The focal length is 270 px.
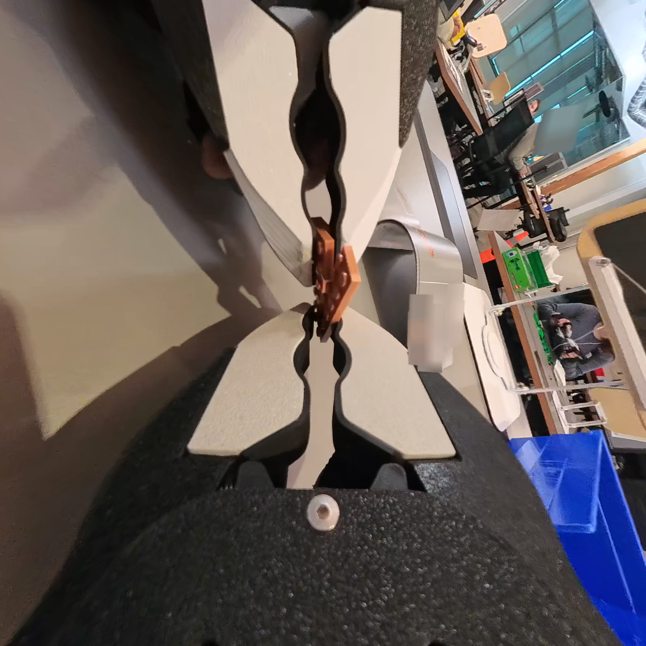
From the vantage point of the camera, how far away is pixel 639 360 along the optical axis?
0.347 meters

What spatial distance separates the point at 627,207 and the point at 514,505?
0.544 m

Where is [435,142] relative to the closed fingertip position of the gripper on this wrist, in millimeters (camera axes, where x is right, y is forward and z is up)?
(234, 415, 364)

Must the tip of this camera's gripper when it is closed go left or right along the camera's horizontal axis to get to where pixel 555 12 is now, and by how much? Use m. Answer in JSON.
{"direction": "right", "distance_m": 3.774}

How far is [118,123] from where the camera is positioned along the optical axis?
5.21 inches

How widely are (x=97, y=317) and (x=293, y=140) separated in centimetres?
10.1

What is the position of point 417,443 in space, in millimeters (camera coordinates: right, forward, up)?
(23, 67, -30)

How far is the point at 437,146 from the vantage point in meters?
0.564

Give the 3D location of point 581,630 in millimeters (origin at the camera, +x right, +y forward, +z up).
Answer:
(39, 41, -47)

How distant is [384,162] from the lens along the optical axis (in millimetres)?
101

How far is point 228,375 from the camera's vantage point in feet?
0.276

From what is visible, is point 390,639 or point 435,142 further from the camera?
point 435,142

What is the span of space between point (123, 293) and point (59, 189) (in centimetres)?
4.7

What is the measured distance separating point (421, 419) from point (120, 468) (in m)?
0.072

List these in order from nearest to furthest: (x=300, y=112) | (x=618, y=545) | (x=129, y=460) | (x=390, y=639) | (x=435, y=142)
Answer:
(x=390, y=639) → (x=129, y=460) → (x=300, y=112) → (x=618, y=545) → (x=435, y=142)

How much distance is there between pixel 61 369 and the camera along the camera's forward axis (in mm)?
97

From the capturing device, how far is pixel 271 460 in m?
0.069

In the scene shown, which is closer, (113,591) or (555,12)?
(113,591)

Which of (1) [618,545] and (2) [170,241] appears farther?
(1) [618,545]

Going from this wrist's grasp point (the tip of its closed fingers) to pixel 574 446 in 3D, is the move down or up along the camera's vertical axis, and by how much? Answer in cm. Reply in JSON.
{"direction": "down", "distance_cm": 14.9}

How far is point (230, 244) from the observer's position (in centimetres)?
15.9

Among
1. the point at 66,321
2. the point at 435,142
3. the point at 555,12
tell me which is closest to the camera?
the point at 66,321

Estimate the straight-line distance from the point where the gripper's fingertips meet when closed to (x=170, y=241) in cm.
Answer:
8.3

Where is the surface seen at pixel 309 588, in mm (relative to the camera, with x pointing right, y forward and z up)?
(-2, 41, -41)

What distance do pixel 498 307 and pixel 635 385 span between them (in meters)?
0.187

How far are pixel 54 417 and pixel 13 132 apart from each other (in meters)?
0.110

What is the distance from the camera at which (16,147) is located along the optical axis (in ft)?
0.341
